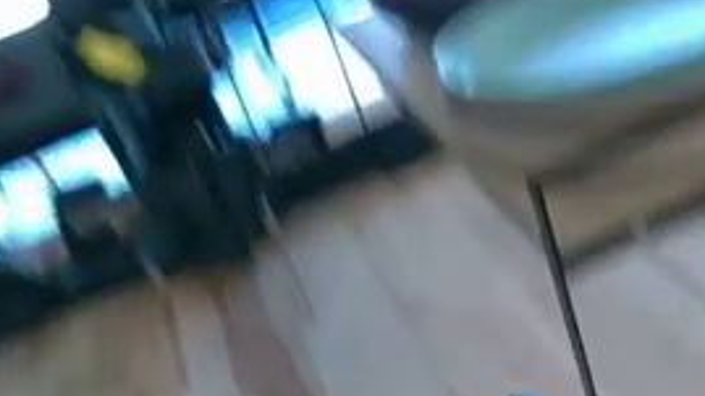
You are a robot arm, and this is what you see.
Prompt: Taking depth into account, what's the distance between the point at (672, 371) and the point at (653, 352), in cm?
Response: 1.8 centimetres

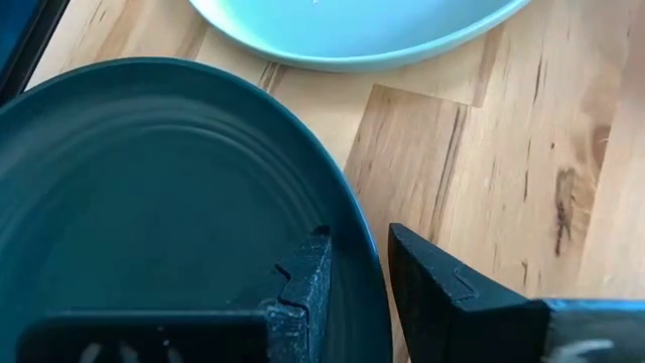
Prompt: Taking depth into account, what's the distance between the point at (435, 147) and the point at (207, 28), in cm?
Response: 12.6 centimetres

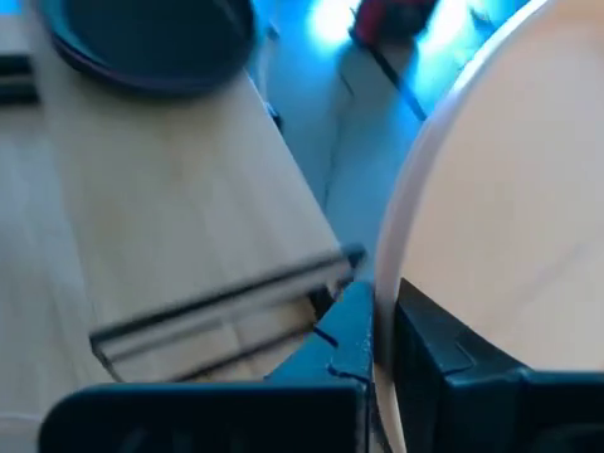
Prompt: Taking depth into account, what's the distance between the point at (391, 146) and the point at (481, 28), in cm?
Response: 161.2 centimetres

